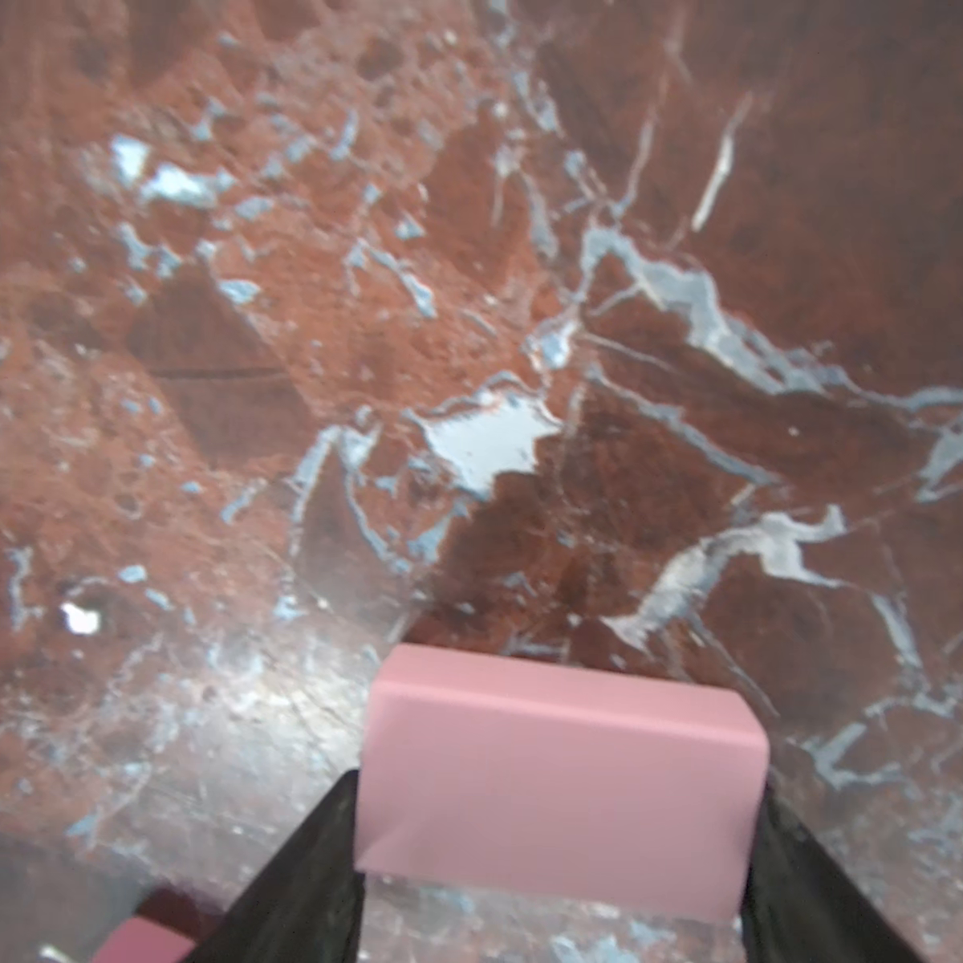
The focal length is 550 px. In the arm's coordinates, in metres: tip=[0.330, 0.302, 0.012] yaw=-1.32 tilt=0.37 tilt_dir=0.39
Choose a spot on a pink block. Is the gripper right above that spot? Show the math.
Pink block: pixel (559, 767)
Where the gripper would land: (537, 796)
Offset right in the image ≈ 0.004 m
Offset up in the image ≈ 0.012 m
Image right, in the arm's axes = (cos(yaw), sin(yaw)) = (cos(-1.32), sin(-1.32)) = (0.248, -0.969)
Image up, in the arm's axes = (-sin(yaw), cos(yaw)) = (0.969, 0.248)
Move = offset right × image right + offset up × image up = 0.004 × (0.248, -0.969) + 0.012 × (0.969, 0.248) = (0.013, -0.001) m
Target = tip + move = (0.330, 0.302) + (0.013, -0.001) = (0.343, 0.301) m
Length of the move = √(0.013² + (-0.001)²) = 0.013 m
Lined up (within 0.02 m)? 0.013 < 0.02, so yes
